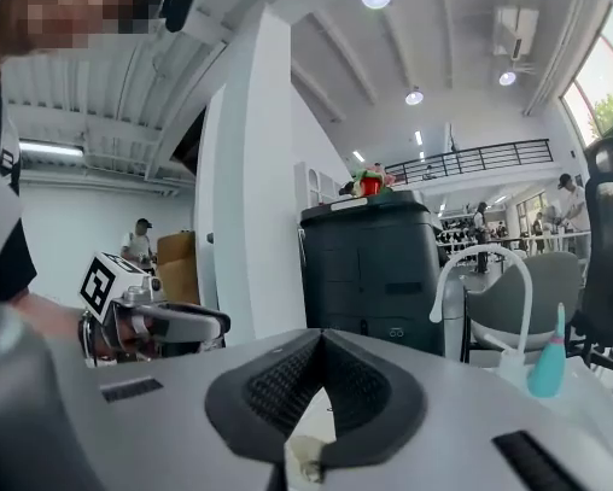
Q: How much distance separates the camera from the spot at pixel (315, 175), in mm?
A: 2252mm
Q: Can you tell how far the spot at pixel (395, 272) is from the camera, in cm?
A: 57.5cm
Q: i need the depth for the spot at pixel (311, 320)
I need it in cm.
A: 76.2cm
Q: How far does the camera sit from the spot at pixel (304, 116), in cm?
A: 259.1cm
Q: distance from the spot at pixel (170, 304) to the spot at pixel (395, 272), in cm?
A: 60.6cm
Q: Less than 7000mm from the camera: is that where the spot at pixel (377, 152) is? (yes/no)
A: yes
